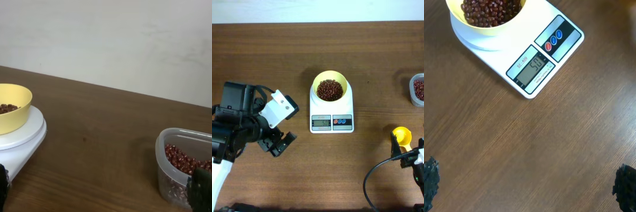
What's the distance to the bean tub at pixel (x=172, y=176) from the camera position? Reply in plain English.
Roughly 24.1 centimetres.
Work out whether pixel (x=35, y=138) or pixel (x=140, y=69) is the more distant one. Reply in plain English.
Probably pixel (x=140, y=69).
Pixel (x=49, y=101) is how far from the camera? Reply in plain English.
The camera is 50.5 centimetres from pixel (x=49, y=101).
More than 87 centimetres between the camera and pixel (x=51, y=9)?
Nope
